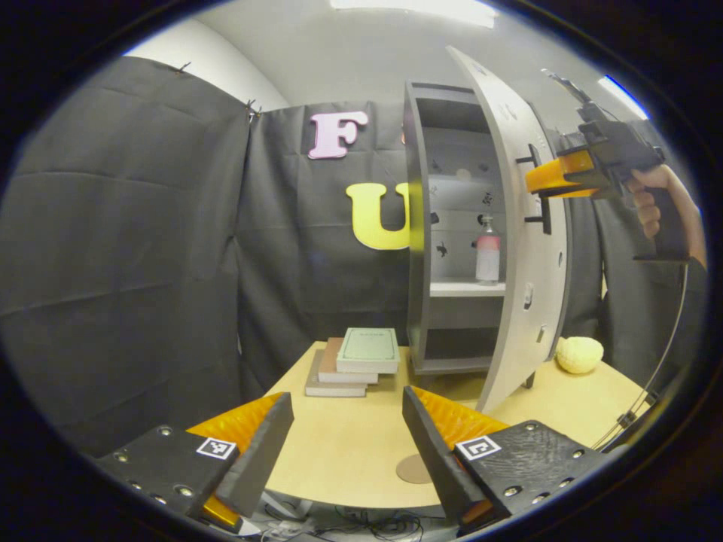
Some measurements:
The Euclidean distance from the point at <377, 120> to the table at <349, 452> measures 1.440 meters.
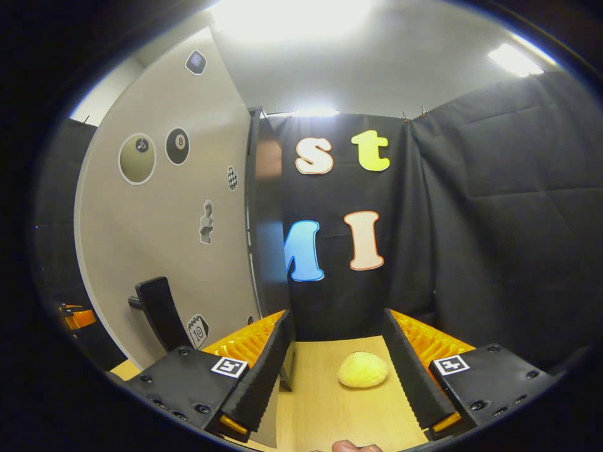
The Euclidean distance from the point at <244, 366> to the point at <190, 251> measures 0.167 meters.
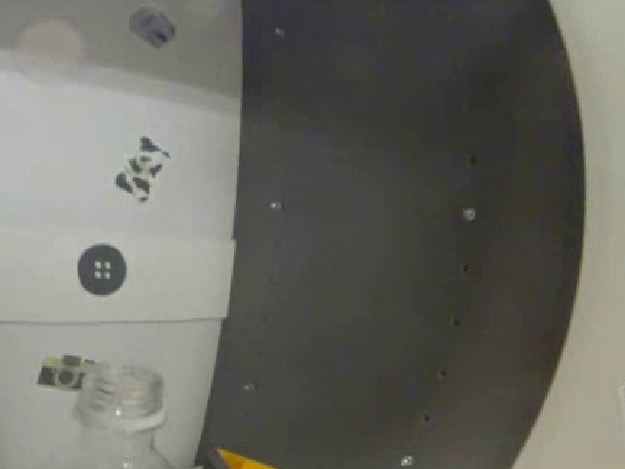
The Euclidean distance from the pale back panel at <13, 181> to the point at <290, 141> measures 0.219 meters.
